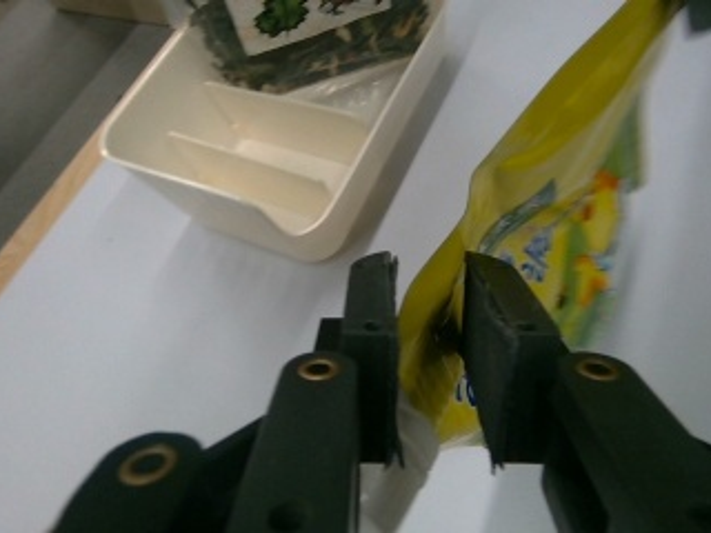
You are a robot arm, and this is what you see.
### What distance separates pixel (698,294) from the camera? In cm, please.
25.4 cm

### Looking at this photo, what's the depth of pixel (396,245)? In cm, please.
31.5 cm

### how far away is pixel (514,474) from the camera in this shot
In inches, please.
9.5 in

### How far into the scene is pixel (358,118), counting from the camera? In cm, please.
29.6 cm

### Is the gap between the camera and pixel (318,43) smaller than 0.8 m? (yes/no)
Yes

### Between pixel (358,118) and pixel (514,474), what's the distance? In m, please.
0.218 m

